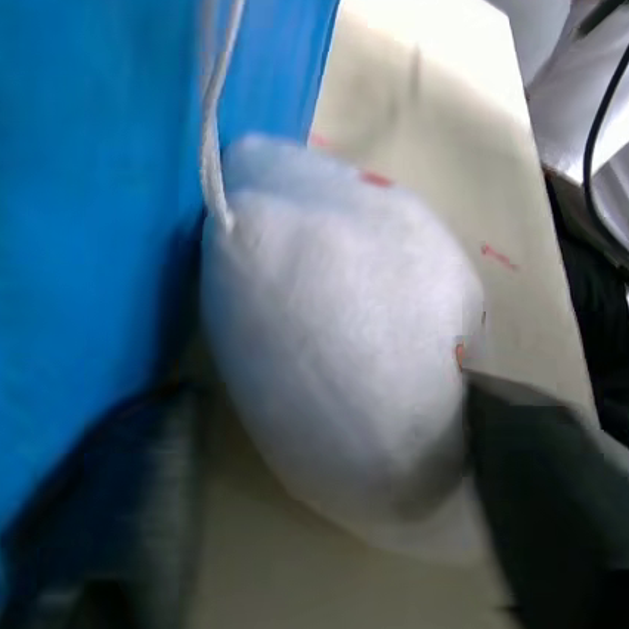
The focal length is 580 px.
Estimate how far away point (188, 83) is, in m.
0.07
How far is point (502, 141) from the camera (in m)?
0.32
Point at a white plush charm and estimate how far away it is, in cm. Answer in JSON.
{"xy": [343, 297], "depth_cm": 7.6}
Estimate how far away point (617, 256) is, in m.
0.85
